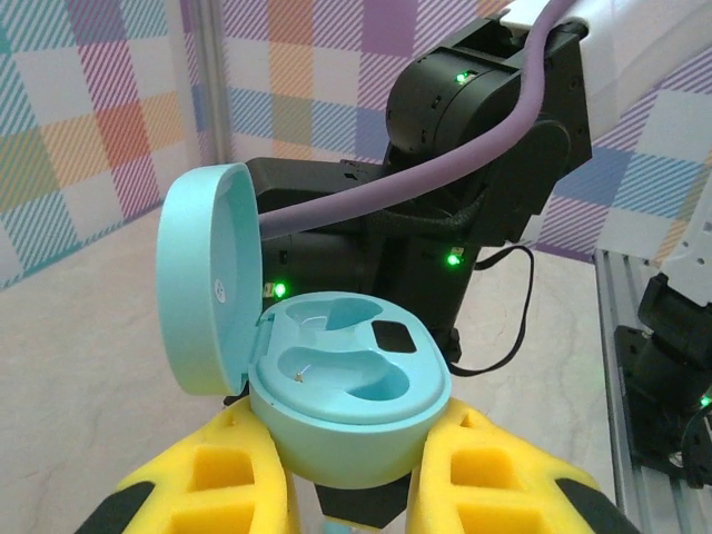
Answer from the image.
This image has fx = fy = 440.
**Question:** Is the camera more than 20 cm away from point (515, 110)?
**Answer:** no

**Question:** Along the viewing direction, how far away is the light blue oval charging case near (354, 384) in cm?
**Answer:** 8.2 cm

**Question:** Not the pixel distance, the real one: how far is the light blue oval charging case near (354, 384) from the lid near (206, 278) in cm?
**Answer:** 3.4 cm

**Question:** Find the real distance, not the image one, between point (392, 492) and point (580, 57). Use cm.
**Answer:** 22.4 cm

